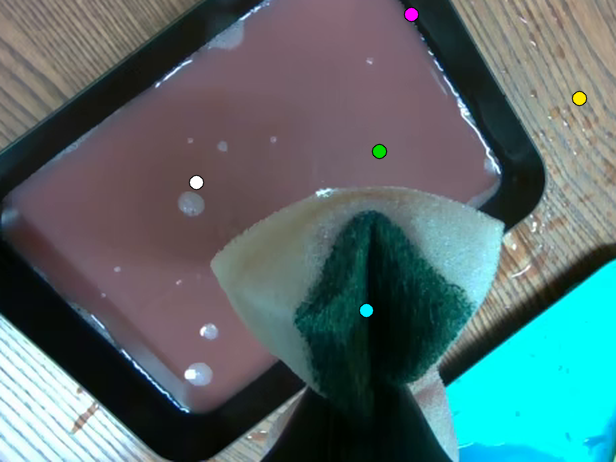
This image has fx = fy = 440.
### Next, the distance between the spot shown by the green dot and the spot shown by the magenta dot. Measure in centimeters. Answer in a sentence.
Measured in 3D, the distance from the spot shown by the green dot to the spot shown by the magenta dot is 8 cm.

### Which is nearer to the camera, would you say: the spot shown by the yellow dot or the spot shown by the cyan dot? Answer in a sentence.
Between the spot shown by the yellow dot and the spot shown by the cyan dot, the lens is nearest to the spot shown by the cyan dot.

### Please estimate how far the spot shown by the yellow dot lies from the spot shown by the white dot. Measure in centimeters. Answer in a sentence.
Measured point to point, the spot shown by the yellow dot and the spot shown by the white dot are 25 cm apart.

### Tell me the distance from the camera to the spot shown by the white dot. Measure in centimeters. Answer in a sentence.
The spot shown by the white dot lies at roughly 26 cm from the camera.

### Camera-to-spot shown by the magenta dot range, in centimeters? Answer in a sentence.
The range from the camera to the spot shown by the magenta dot is 24 cm.

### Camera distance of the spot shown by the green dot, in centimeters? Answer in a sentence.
The z-distance from the camera to the spot shown by the green dot is 26 cm.

